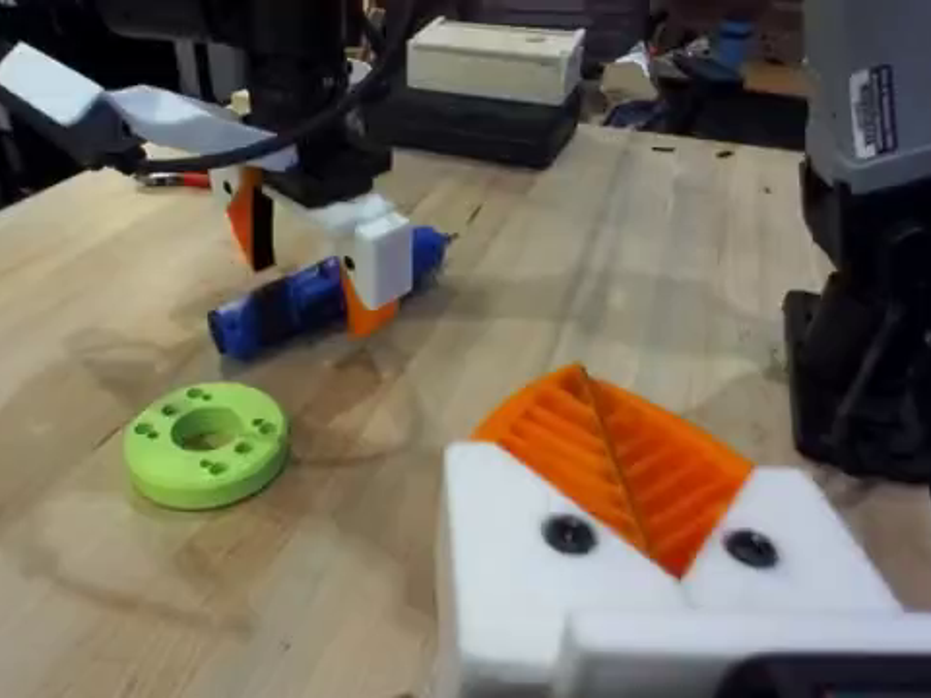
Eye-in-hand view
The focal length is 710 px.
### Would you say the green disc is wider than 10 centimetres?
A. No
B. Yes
A

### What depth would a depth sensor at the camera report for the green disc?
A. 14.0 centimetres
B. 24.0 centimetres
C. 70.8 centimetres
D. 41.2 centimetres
D

